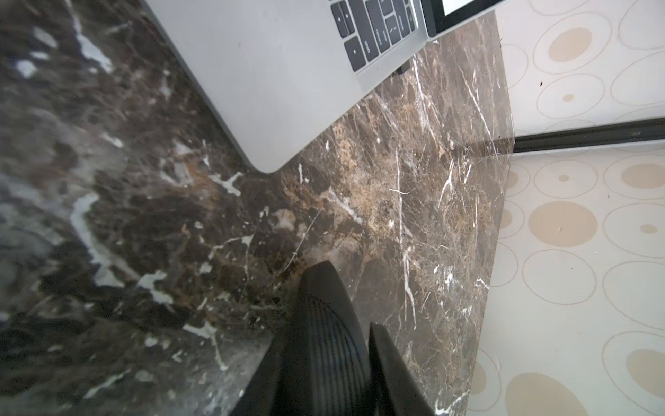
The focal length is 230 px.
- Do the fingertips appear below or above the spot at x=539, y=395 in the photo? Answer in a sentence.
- In the photo, the fingertips are above the spot at x=539, y=395.
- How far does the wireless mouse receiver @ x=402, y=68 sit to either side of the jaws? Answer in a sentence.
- Seen from the wrist camera, the wireless mouse receiver @ x=402, y=68 is offset from the fingertips by 61 millimetres to the right.
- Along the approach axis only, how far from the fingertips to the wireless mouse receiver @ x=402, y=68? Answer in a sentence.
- Measured along the approach axis, the fingertips are short of the wireless mouse receiver @ x=402, y=68 by 170 millimetres.
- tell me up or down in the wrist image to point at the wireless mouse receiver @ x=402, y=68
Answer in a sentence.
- In the camera picture, the jaws need to travel toward the wireless mouse receiver @ x=402, y=68 by going up.
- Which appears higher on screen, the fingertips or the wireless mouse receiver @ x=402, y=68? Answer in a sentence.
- In the image, the wireless mouse receiver @ x=402, y=68 appears higher than the fingertips.
